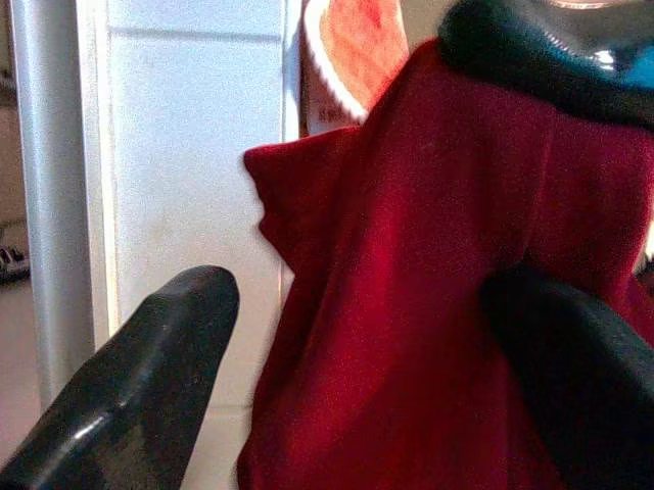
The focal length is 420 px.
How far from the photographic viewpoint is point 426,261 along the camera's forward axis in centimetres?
8.9

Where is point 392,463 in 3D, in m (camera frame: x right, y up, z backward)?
(0.014, -0.048, -0.091)

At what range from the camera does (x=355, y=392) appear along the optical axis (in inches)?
3.37

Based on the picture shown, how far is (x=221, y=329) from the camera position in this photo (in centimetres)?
9.1

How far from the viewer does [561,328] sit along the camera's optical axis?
7.6 centimetres

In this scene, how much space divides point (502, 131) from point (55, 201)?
350 mm

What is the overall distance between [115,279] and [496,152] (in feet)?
1.142

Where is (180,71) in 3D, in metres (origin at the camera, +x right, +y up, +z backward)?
(-0.123, 0.142, -0.338)

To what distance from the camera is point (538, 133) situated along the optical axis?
0.271 ft

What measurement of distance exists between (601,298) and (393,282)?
44mm

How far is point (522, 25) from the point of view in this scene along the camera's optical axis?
75 millimetres

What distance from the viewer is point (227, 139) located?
0.347 metres

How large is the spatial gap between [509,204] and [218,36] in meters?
0.330

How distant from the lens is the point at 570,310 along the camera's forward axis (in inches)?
3.00

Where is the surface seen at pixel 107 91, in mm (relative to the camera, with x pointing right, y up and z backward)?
(-178, 123, -330)

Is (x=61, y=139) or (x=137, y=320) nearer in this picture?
(x=137, y=320)

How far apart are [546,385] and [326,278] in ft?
0.162

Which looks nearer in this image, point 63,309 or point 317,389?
point 317,389

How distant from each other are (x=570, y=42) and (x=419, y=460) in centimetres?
9.2

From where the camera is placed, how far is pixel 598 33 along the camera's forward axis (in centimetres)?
8.0
